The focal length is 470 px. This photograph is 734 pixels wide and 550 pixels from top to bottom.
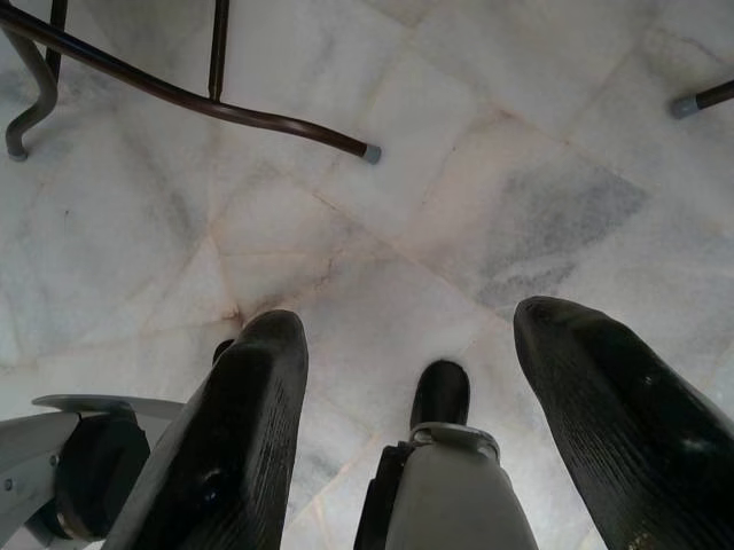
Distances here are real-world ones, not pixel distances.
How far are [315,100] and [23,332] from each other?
2.044 feet

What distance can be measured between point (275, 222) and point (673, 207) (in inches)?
22.29

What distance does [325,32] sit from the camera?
74.8 cm

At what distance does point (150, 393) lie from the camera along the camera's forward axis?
28.19 inches

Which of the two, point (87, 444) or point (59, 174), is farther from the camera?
point (59, 174)

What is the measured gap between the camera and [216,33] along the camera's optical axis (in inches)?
24.42

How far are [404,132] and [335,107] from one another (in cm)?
11.9

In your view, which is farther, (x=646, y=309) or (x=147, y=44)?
(x=147, y=44)

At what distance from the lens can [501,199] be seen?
66.5cm

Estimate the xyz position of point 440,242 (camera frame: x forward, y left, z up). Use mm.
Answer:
(670, -107, 43)

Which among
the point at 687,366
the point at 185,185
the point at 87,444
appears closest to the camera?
the point at 87,444

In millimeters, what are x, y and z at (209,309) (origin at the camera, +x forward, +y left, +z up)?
(717, 244, -59)

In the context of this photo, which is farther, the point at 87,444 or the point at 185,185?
the point at 185,185

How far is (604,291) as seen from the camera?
62.5 cm

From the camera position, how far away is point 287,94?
743 mm

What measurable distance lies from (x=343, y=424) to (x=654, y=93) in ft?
2.12

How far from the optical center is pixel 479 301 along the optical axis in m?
0.65

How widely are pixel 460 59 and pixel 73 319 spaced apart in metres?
0.75

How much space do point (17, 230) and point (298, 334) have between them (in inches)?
34.87

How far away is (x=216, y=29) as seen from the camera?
0.62 m

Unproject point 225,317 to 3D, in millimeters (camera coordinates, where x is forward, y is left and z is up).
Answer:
(710, 217, -70)

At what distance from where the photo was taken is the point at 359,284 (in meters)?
0.68

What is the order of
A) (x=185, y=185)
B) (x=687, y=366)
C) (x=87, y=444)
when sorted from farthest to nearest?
(x=185, y=185)
(x=687, y=366)
(x=87, y=444)
